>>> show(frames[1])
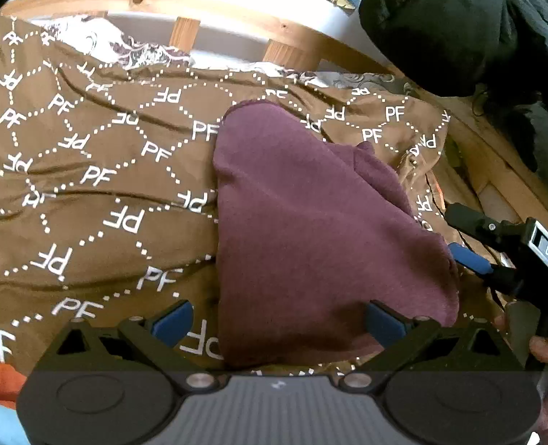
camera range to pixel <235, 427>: 4.1 centimeters
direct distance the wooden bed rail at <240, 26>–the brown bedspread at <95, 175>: 39.6 centimeters
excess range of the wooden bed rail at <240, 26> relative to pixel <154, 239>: 19.8 centimeters
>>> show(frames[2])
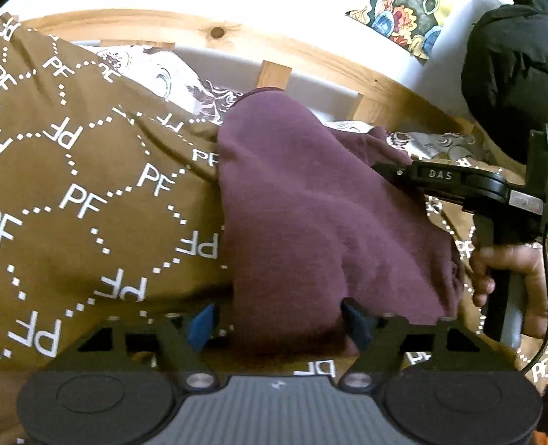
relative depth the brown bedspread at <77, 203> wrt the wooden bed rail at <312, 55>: -21.4 centimeters
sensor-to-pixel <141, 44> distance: 29.2 centimeters
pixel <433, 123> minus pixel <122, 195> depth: 31.2 centimeters
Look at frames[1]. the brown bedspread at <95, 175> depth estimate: 21.6 centimeters
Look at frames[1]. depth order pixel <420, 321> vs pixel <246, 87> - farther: pixel <246, 87>
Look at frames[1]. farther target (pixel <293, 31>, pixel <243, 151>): pixel <293, 31>
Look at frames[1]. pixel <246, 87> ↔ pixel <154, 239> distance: 26.9 centimeters
